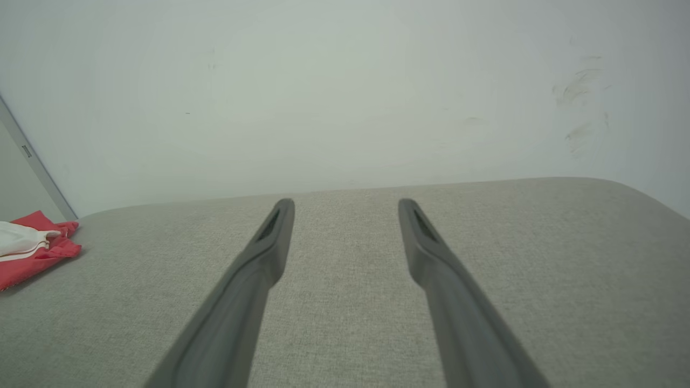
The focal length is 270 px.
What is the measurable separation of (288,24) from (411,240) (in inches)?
22.69

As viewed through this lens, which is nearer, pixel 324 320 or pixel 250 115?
pixel 324 320

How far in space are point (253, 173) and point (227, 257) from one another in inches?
15.03

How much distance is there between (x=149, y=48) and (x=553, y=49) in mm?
846

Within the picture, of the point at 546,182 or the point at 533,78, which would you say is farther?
the point at 533,78

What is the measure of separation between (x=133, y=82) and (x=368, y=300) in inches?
29.67

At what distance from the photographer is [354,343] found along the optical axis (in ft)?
0.697

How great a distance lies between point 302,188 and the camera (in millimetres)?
678

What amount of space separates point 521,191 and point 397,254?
243mm

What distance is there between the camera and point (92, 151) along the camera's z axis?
2.416 feet

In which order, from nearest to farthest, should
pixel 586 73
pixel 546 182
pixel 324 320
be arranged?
1. pixel 324 320
2. pixel 546 182
3. pixel 586 73

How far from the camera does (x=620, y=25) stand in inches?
17.02

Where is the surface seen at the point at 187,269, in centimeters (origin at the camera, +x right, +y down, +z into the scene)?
(-19.4, 9.7, 32.2)

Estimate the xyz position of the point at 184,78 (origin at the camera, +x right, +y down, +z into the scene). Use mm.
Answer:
(-370, -263, 602)

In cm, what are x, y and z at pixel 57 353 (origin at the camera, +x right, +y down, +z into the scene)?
(-28.5, 16.1, 24.0)

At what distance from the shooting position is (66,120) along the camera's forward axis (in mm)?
702

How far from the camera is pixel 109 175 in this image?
76.5 cm

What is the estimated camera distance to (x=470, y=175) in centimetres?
59.6

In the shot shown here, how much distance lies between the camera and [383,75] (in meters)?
0.536

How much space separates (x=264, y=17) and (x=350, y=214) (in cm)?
44.3

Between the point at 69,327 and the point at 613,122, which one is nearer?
the point at 69,327

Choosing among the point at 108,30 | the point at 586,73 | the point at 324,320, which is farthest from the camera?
the point at 108,30

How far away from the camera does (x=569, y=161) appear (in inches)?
21.57
